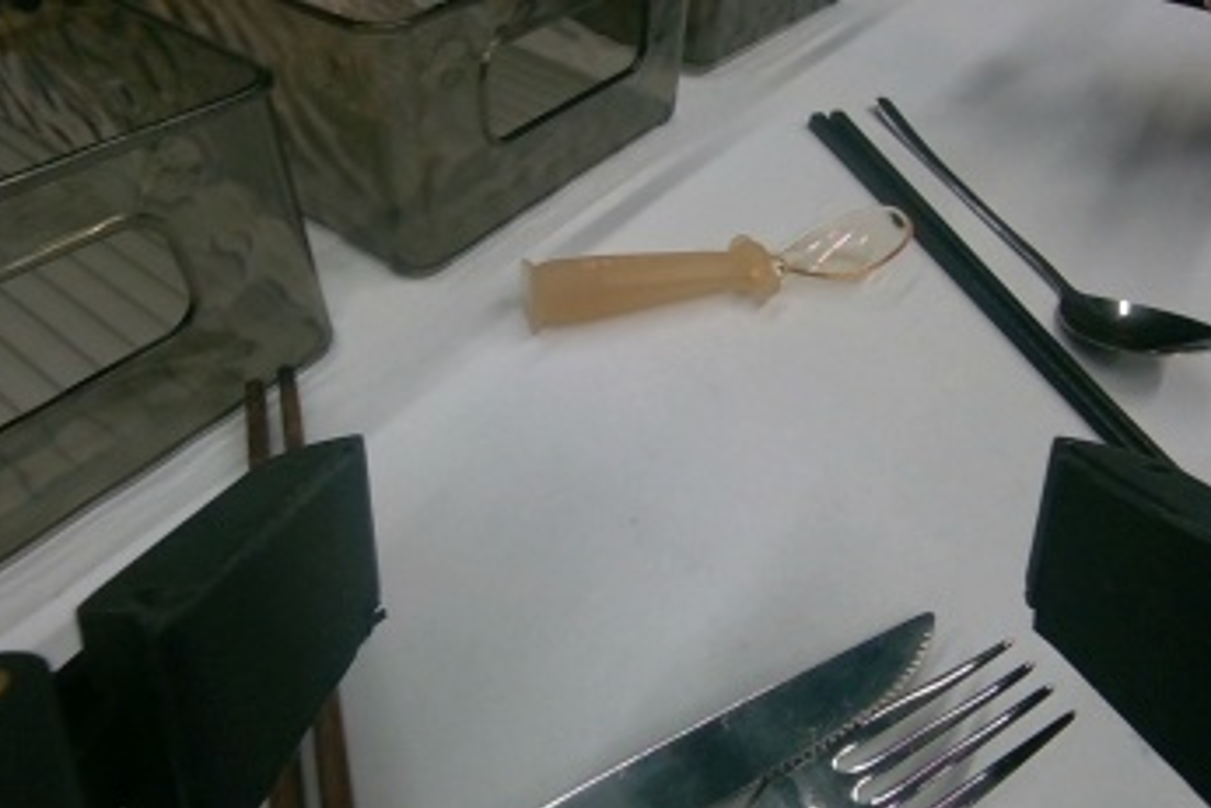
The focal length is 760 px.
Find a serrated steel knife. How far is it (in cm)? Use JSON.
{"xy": [733, 736], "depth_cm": 14.9}
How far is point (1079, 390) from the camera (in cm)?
22.6
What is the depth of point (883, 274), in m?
0.259
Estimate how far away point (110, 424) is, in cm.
16.7
